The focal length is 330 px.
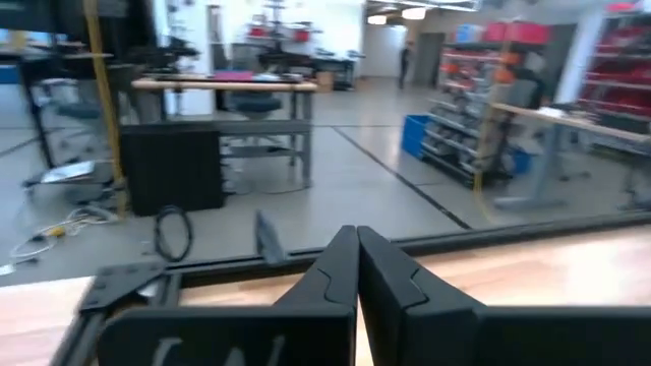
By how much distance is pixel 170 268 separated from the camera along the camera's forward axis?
1.089 ft

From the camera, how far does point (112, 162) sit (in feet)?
7.840

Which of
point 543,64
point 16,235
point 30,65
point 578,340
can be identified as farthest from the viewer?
point 543,64

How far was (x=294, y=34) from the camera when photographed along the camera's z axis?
16.762 ft

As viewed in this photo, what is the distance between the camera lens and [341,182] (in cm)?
296.2

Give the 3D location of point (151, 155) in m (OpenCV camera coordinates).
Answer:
(-1.123, -0.195, 2.079)

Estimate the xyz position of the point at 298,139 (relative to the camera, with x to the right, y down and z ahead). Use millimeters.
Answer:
(-285, -443, 3182)

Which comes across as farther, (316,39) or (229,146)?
(316,39)

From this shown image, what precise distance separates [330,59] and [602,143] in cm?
397.9

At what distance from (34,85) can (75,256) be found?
131.2 cm

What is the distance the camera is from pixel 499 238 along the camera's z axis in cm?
45.1

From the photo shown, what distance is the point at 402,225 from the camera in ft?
7.510

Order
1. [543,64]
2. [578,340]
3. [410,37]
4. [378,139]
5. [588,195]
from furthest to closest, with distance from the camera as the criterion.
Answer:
[410,37] > [378,139] > [588,195] > [543,64] > [578,340]

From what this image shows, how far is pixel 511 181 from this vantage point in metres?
3.190

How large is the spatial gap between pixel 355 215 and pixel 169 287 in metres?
2.118

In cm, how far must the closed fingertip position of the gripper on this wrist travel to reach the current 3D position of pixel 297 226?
209.8

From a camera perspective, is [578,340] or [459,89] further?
[459,89]

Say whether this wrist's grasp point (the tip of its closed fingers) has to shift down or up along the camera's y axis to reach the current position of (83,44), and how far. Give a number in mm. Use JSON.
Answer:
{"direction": "up", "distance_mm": 904}

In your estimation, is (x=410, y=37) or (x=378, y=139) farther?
(x=410, y=37)

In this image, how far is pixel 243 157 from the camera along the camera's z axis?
2.837 m

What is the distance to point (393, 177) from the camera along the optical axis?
319.3 cm

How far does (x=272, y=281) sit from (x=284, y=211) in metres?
2.023

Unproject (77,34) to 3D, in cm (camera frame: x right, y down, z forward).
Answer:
(-153.8, -93.3, 200.2)

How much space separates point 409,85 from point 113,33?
4.220 meters

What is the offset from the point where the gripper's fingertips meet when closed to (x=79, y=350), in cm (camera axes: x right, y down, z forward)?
(-19.2, 10.1, 12.9)

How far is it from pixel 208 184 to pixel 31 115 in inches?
54.87

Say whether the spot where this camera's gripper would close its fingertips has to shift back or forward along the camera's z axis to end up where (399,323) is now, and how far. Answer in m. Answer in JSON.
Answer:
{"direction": "back", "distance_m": 0.047}
